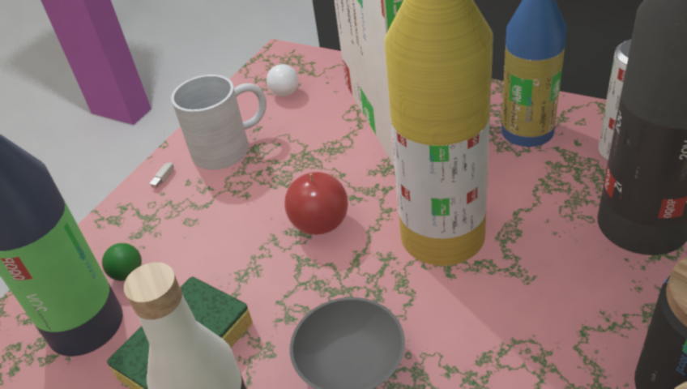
- Which lies at the greater depth: the plug at pixel (162, 175) or the bowl at pixel (347, 344)? Tell me briefly.
- the plug
- What's the range from the camera to the mug at pixel (217, 123)? Tell me briefly.
- Roughly 79.8 centimeters from the viewpoint.
- The bowl at pixel (347, 344) to the mug at pixel (217, 123), how far? Answer in a sentence.
- I'd say 31.4 centimeters.
- From where this photo was taken, how far away is the ball at pixel (121, 261)? Tell me briefly.
- 69.8 centimeters, roughly.
- Tell me the distance between the plug at pixel (162, 175) and the ball at pixel (121, 261). Answer in a sentence.
- My estimate is 15.8 centimeters.
- does the surface at (276, 36) sit closer to the lens than the surface at (328, 287) does
True or false?
- False
